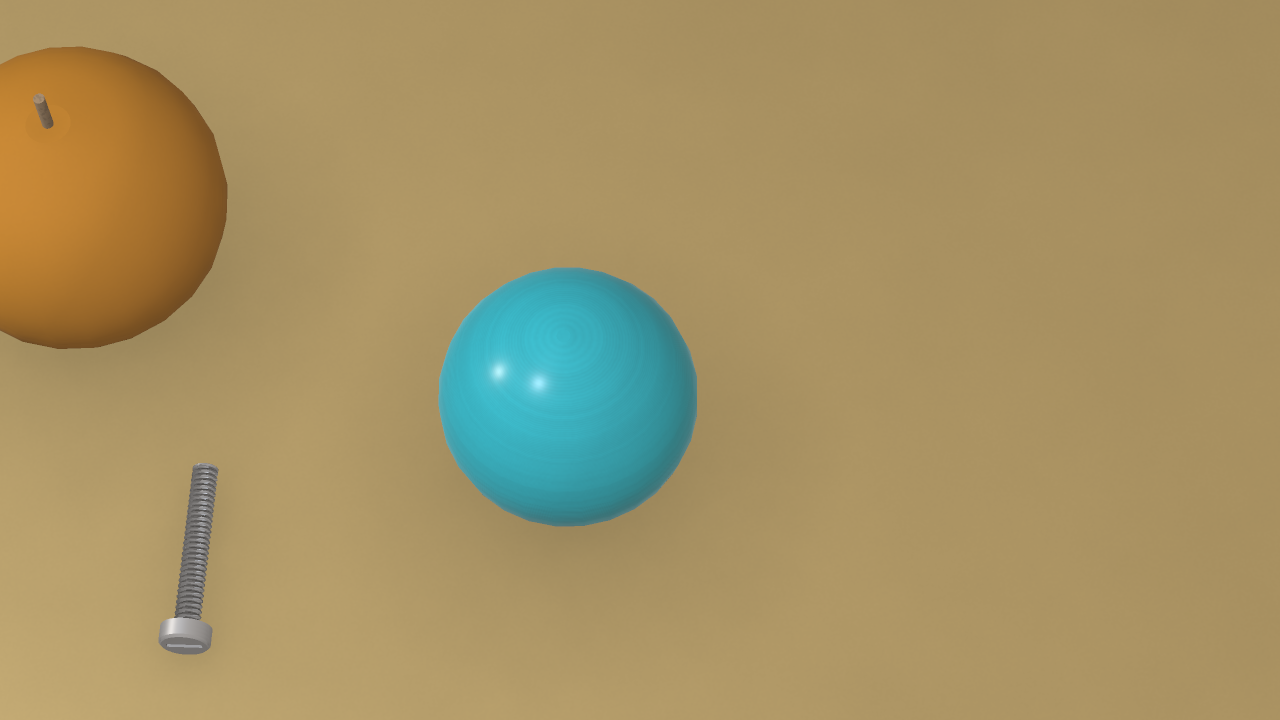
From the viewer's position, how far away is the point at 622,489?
24.86 inches

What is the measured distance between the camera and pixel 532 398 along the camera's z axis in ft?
2.035

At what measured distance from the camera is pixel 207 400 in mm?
681

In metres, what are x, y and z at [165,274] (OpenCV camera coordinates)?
(-0.105, -0.019, 0.652)

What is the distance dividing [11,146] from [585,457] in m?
0.142

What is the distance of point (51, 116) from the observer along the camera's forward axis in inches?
25.29

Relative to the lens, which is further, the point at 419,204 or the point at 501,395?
the point at 419,204

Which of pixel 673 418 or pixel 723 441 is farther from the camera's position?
pixel 723 441

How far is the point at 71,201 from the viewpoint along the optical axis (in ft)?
2.090

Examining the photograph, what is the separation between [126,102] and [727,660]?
0.180 meters

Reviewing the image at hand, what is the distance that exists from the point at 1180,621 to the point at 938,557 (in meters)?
0.055

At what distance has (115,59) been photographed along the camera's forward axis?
0.660 metres

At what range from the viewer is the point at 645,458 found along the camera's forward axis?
62.9 centimetres

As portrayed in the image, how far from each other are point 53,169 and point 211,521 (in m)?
0.086

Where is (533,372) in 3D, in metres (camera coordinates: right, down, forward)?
(-0.022, 0.003, 0.621)

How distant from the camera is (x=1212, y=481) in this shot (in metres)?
0.668

